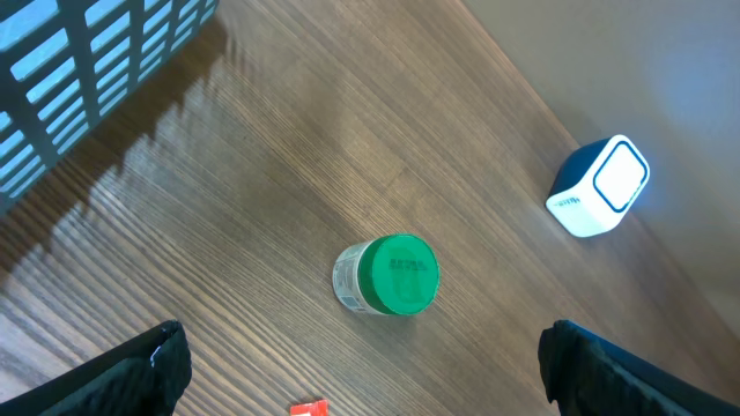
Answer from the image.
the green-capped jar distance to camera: 0.296 m
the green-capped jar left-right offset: 0.013 m to the right
